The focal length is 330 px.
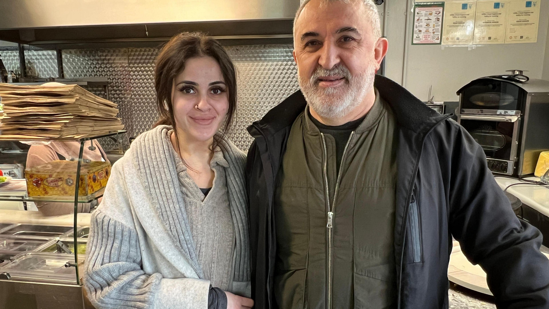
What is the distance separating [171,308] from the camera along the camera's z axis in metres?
0.97

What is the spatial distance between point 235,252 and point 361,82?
685mm

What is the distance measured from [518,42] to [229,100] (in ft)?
8.44

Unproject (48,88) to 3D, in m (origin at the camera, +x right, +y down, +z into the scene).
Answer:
(-0.84, -0.25, 1.23)

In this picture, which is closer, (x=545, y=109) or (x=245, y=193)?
(x=245, y=193)

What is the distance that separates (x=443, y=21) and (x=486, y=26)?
1.09ft

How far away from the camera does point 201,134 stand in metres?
1.11

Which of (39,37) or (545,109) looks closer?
(545,109)

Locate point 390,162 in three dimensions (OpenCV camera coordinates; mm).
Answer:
(349, 25, 998)

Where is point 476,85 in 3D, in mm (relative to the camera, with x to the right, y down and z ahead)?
(1413, -482, 2320)

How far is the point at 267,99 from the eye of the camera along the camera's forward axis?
114 inches

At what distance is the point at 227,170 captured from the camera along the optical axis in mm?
1181

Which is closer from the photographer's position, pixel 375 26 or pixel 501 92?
pixel 375 26

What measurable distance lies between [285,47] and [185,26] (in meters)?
0.84

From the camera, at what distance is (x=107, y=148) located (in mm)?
2051

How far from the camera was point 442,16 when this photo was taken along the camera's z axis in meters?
2.60

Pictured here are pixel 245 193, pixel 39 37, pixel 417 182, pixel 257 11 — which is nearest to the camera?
pixel 417 182

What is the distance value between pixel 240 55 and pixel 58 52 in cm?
162

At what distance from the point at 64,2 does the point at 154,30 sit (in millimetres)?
584

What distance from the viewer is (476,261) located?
98 centimetres

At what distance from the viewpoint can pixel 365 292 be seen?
94 centimetres

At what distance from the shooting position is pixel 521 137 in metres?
2.19

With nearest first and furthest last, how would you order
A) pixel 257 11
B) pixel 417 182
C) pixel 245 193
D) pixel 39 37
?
pixel 417 182 < pixel 245 193 < pixel 257 11 < pixel 39 37
